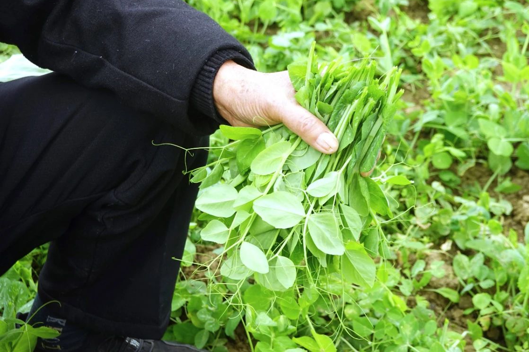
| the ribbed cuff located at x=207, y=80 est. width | 3.1 inches |
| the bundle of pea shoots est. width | 8.2 inches |
